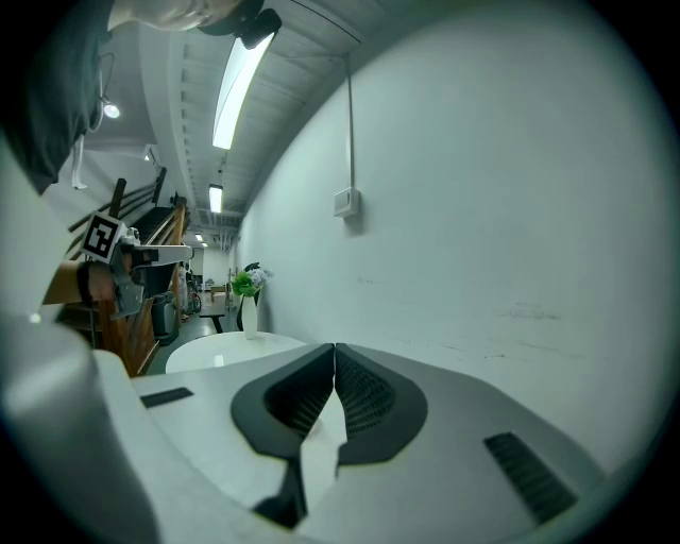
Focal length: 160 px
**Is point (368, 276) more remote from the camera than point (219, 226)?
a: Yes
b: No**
b: No

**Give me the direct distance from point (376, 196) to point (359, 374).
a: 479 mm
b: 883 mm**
a: 479 mm

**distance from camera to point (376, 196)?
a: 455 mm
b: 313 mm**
a: 455 mm

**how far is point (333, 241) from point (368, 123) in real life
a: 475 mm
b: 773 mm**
a: 475 mm

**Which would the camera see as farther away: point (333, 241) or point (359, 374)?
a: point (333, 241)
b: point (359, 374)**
a: point (333, 241)

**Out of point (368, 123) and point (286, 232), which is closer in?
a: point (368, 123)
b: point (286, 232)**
a: point (368, 123)

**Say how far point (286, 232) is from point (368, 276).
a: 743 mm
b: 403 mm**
a: 743 mm

